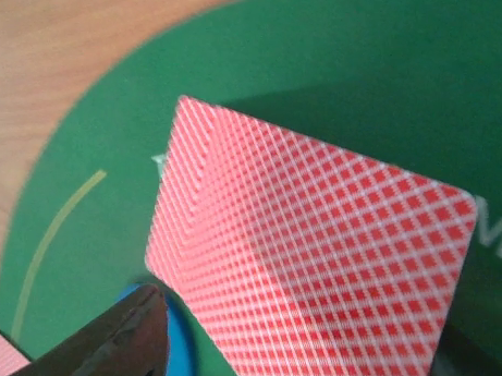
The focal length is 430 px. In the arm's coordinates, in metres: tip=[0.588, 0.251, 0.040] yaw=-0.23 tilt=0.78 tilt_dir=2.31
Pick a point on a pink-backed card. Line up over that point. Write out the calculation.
Pink-backed card: at (313, 254)
Spot straight below the gripper: (280, 311)
Error right in the picture ≈ 0.009 m
Error up in the picture ≈ 0.014 m
Picture right, in the arm's axes = (cos(yaw), sin(yaw)) = (cos(-0.23), sin(-0.23)) = (0.974, -0.228)
Picture up, in the arm's axes = (-sin(yaw), cos(yaw)) = (0.228, 0.974)
Move = error right × picture right + error up × picture up = 0.009 × (0.974, -0.228) + 0.014 × (0.228, 0.974) = (0.012, 0.012) m
New position = tip + move = (0.588, 0.251) + (0.012, 0.012) = (0.600, 0.263) m
Distance to move = √(0.012² + 0.012²) = 0.017 m
Lined up before moving (within 0.02 m)? 0.017 < 0.02, so yes
